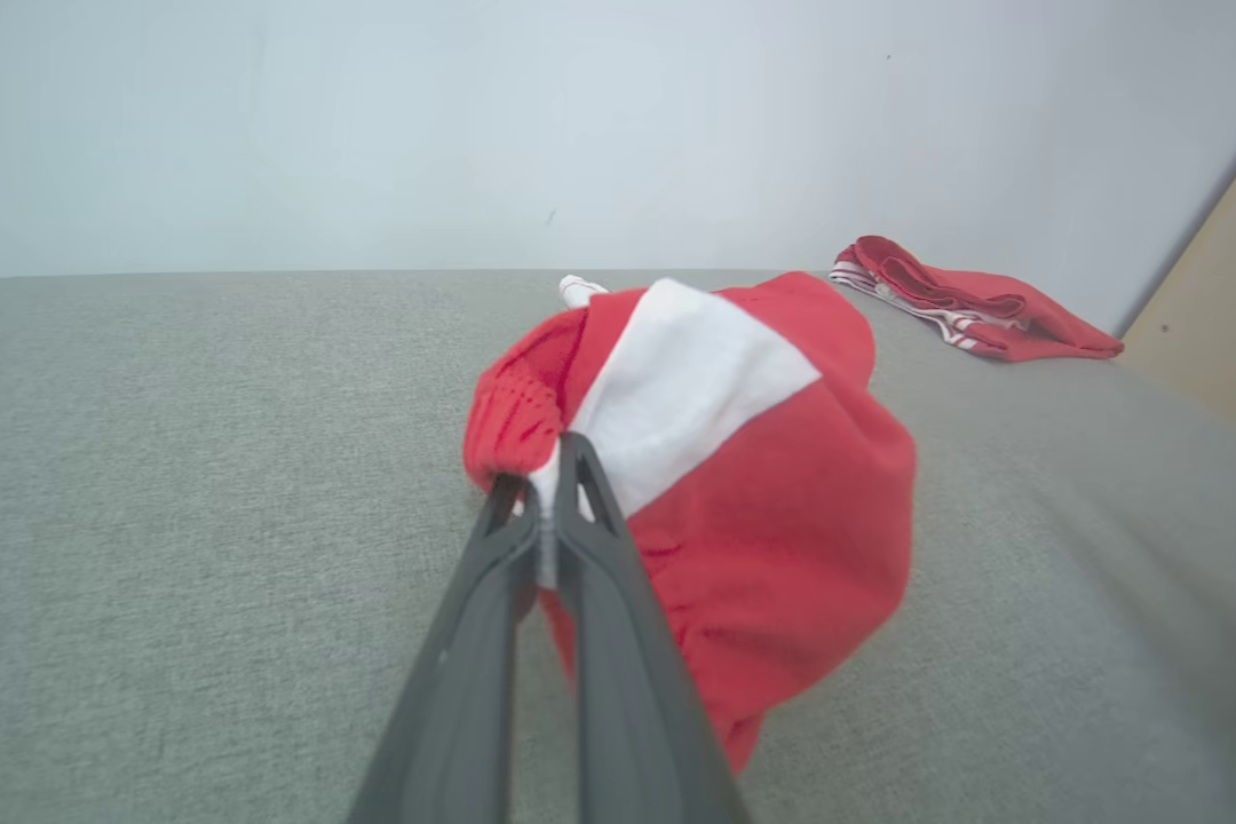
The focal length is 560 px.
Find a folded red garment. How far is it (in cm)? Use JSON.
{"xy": [973, 309], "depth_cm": 42.8}
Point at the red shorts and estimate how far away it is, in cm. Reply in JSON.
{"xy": [779, 514], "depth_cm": 12.5}
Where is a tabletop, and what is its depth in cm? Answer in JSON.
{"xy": [93, 458], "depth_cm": 21.7}
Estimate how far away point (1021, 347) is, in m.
0.410
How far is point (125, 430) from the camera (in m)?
0.230
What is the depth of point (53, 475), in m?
0.208
